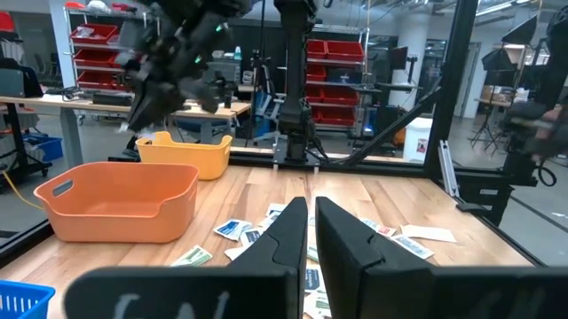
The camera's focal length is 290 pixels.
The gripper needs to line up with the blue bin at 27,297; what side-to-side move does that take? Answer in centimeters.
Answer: 24.1 to the left
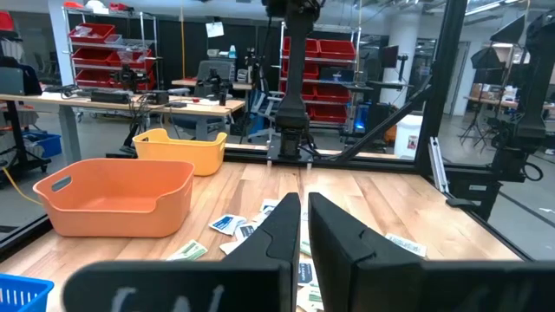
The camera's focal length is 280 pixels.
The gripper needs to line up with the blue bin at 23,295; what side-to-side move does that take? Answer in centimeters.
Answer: 24.5 to the left
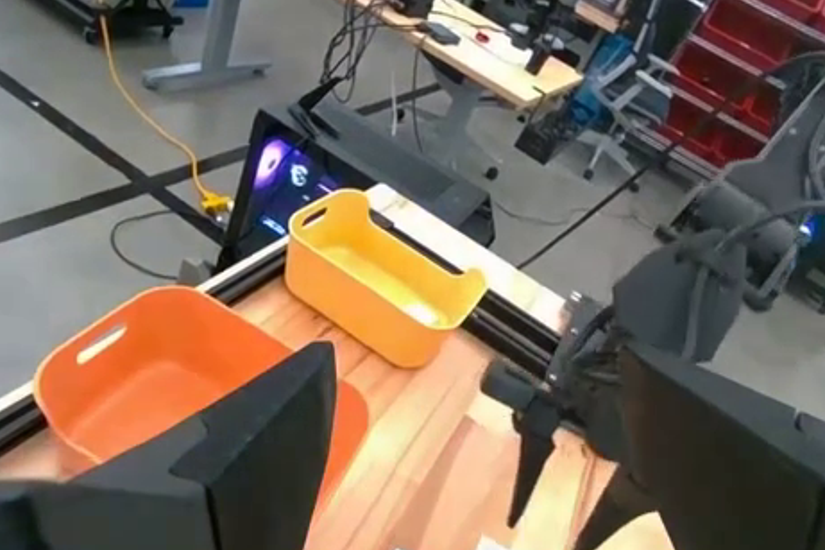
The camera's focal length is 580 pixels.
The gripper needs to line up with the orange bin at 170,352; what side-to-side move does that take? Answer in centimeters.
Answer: 22.6 to the left
